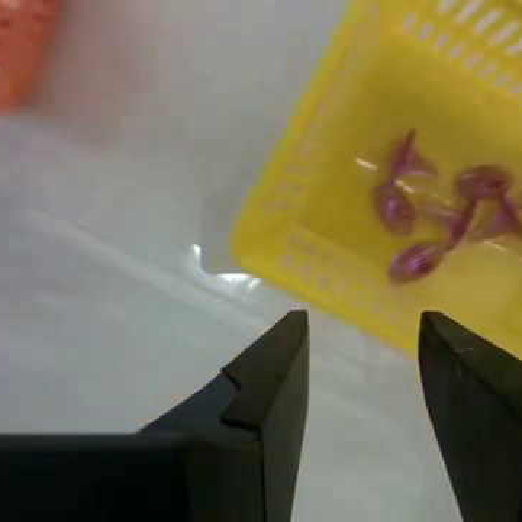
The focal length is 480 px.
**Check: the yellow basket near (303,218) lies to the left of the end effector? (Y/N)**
Y

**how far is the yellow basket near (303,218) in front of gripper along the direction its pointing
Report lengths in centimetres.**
About 9.6 centimetres, forward only.

